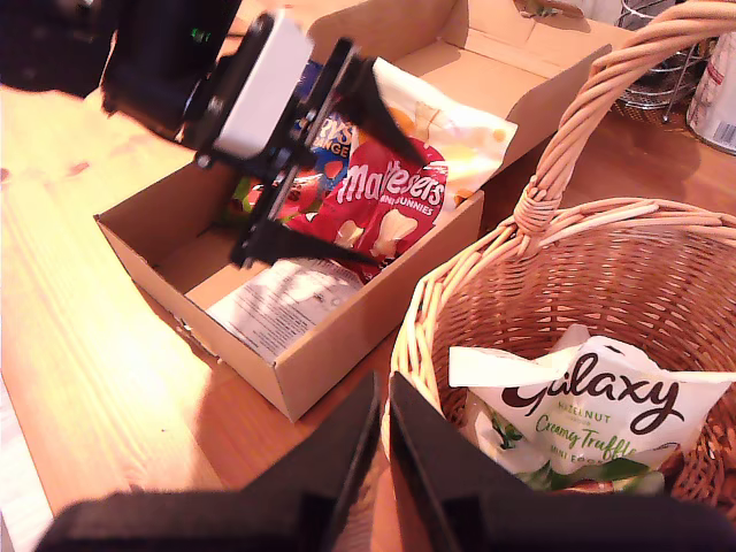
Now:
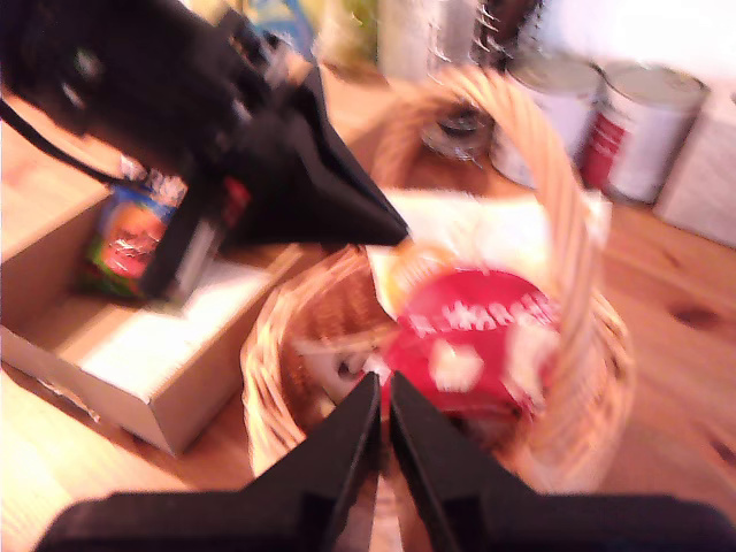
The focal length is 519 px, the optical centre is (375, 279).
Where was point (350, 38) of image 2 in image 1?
out of view
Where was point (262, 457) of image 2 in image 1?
hidden
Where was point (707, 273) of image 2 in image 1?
out of view
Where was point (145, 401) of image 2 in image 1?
[269, 363]
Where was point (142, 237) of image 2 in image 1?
hidden
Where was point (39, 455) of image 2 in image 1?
[167, 391]
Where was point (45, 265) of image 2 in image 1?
[189, 198]
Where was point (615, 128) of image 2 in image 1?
out of view
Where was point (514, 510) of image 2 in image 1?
on the gripper
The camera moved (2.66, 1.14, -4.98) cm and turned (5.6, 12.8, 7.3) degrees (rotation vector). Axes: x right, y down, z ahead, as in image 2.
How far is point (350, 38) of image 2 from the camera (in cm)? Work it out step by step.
In image 1: out of view, so can't triangulate
Depth by eye ≈ 64.5 cm
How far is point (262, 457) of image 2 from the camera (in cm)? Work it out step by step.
In image 1: hidden, so can't triangulate
Depth by eye ≈ 26.4 cm
